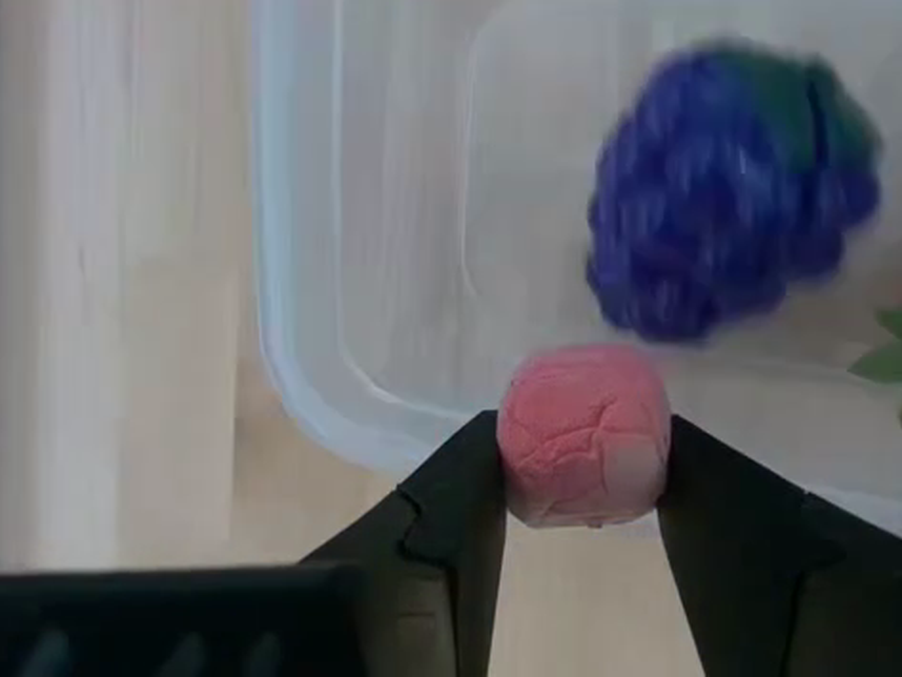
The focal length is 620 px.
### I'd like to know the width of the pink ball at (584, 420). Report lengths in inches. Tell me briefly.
roughly 1 inch

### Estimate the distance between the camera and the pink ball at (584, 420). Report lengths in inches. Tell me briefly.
About 3 inches.

